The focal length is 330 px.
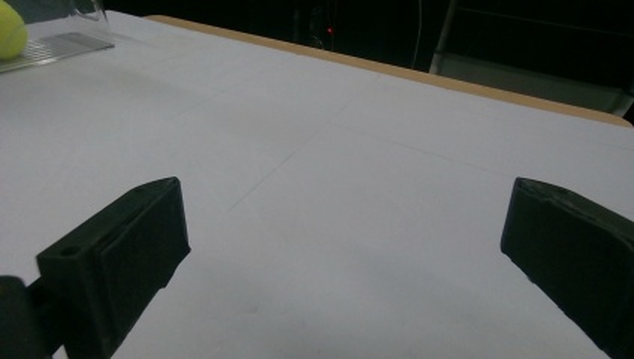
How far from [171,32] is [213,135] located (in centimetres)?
32.3

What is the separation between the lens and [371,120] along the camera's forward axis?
302 mm

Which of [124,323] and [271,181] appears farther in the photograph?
[271,181]

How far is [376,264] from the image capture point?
0.574ft

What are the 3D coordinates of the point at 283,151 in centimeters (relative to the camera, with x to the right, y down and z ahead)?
(-2.6, -2.1, 25.2)

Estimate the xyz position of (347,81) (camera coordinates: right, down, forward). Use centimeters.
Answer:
(3.6, -11.1, 37.1)

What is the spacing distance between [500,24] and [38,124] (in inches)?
60.59

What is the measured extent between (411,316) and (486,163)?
0.523 ft

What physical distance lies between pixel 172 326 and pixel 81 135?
19.3cm

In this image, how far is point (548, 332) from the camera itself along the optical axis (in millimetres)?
150

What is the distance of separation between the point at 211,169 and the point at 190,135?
0.052 metres

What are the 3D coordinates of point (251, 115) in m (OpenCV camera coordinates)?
(-0.058, -0.057, 0.295)

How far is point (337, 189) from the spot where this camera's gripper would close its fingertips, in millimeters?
110

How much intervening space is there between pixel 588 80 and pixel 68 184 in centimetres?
165.3

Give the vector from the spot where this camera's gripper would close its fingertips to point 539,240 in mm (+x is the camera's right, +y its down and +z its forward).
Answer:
(46, 9, -32)

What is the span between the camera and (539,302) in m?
0.163

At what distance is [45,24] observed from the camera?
13.90 inches

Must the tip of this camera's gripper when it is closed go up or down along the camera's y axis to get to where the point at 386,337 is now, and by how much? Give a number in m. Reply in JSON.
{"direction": "down", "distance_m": 0.064}

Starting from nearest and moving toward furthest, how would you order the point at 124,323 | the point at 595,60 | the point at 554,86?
the point at 124,323
the point at 595,60
the point at 554,86

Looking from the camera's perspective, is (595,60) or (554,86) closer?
(595,60)

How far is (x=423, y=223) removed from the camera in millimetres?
201

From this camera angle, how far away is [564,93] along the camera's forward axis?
1.312 m

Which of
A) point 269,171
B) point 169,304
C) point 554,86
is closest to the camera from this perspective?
point 169,304

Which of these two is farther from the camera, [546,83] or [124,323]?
[546,83]

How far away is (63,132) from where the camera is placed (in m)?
0.255

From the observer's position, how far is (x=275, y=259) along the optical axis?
0.567 feet

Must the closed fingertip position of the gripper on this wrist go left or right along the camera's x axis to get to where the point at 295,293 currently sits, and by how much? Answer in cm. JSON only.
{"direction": "left", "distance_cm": 1.9}
